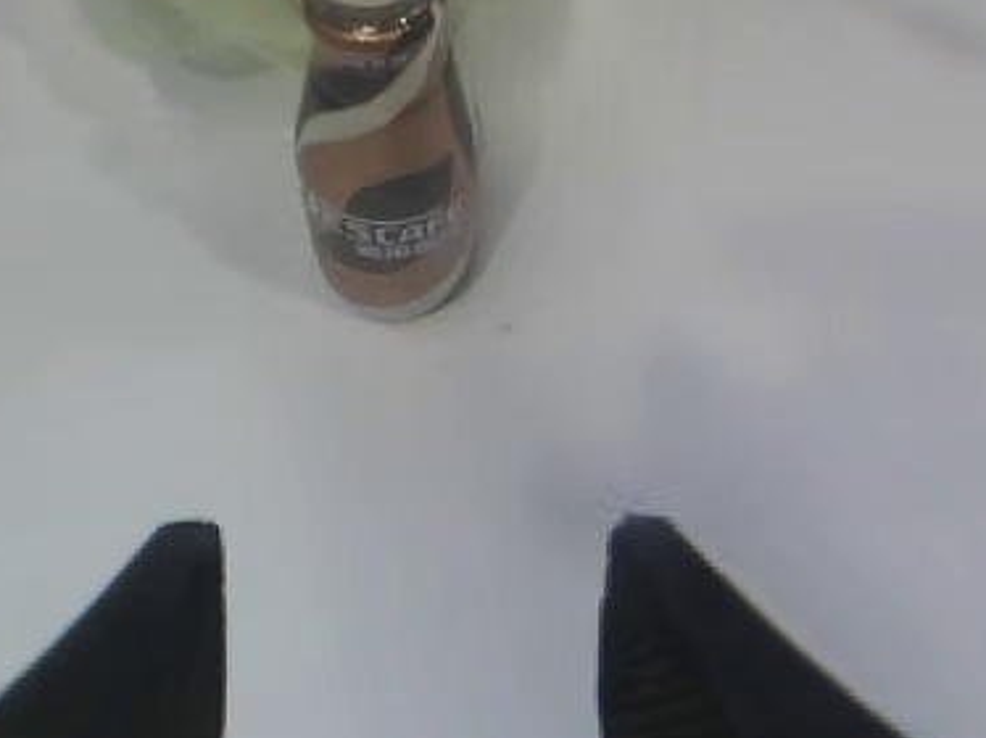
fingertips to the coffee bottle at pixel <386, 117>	0.240 m
